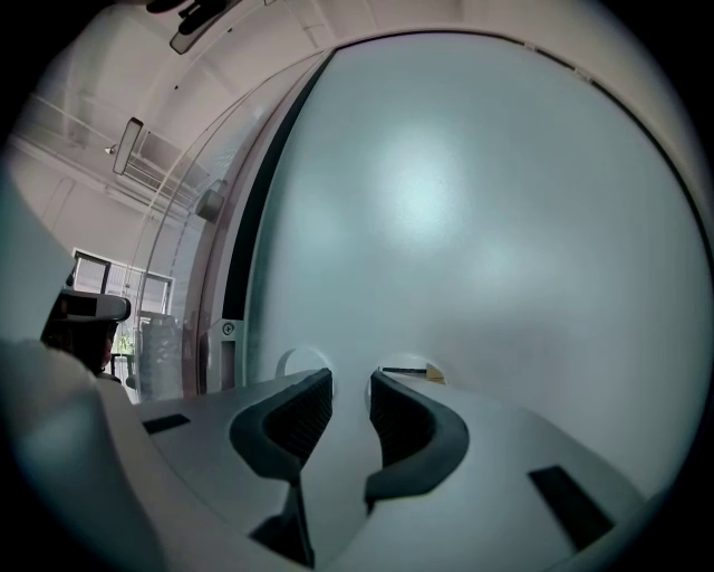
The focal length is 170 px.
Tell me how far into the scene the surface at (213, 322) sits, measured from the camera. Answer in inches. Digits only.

4

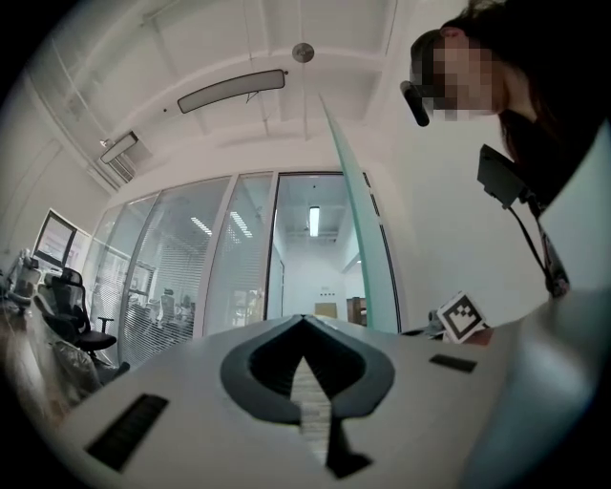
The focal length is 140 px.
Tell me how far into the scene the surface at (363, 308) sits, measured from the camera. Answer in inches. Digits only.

121

